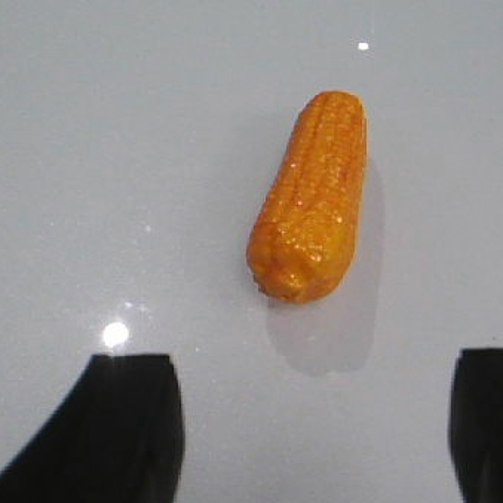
Width across the stubby orange-yellow corn cob, please. -> about 4.1cm
what is distance of the stubby orange-yellow corn cob to the camera -> about 31.0cm
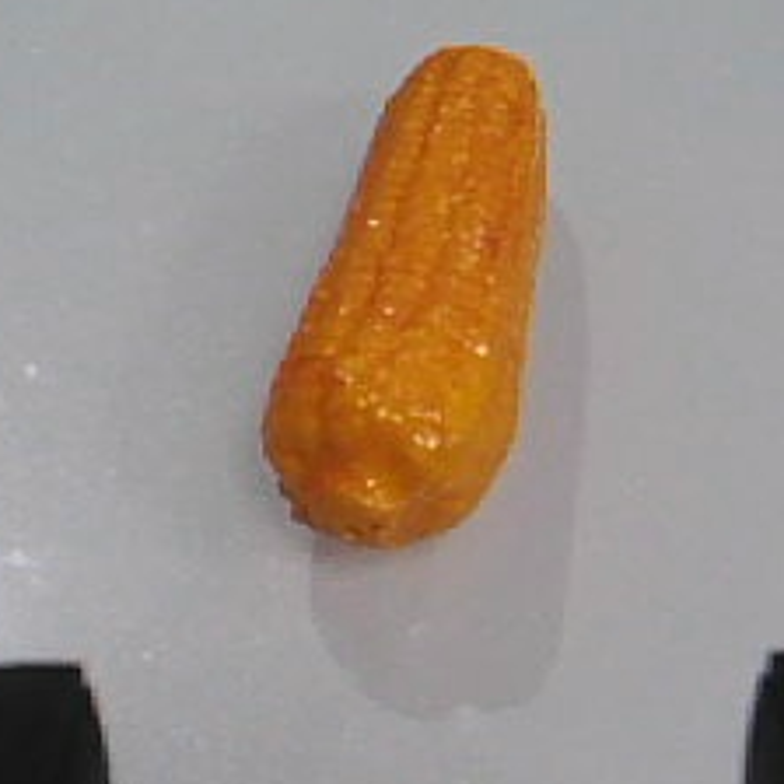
what is distance of the stubby orange-yellow corn cob to the camera -> about 31.1cm
